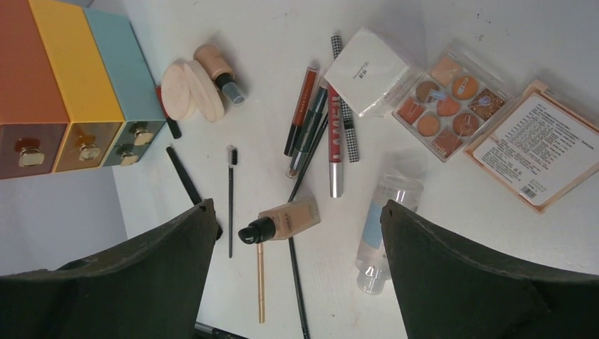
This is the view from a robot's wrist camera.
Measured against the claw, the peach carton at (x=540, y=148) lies right.
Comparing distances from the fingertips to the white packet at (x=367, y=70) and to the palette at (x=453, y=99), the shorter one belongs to the white packet.
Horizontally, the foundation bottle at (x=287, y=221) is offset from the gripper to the left.
